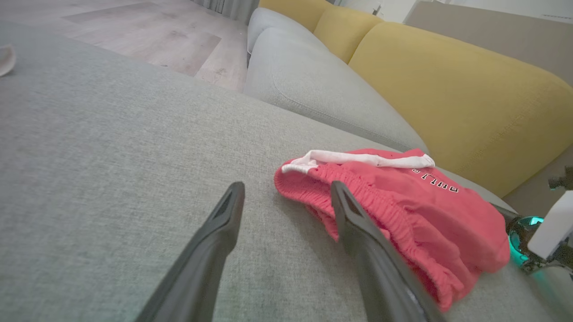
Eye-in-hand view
estimated depth of point (197,121) - 19.8 centimeters.
point (254,194) depth estimate - 15.9 centimeters.
camera-to-point (107,280) distance - 9.1 centimeters.
point (49,159) depth (from camera) - 11.7 centimeters.
